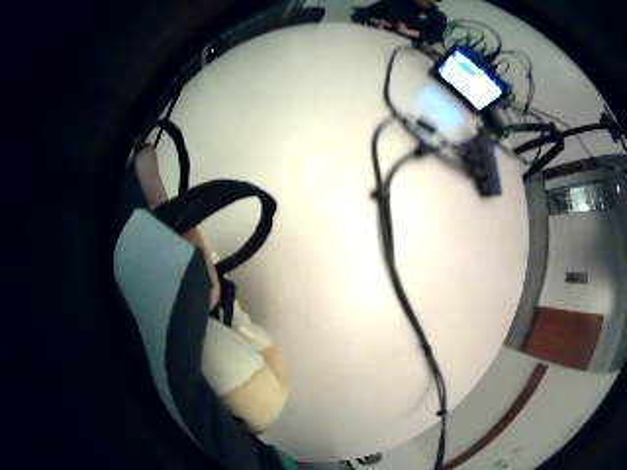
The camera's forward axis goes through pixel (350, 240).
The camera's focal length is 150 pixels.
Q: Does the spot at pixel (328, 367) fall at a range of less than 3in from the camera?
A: no
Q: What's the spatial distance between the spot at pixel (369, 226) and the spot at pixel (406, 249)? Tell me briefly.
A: Around 1.7in, point to point.
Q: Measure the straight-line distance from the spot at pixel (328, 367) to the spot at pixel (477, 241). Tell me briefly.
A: I'd say 8.9in.
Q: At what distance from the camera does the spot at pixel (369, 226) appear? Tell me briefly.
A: Looks like 5.3in.
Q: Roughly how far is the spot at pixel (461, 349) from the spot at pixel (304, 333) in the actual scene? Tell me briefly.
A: I'd say 7.9in.
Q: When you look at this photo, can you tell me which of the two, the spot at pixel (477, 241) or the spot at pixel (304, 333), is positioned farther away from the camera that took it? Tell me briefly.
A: The spot at pixel (477, 241) sits farther back.
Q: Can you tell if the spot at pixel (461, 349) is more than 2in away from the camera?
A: yes
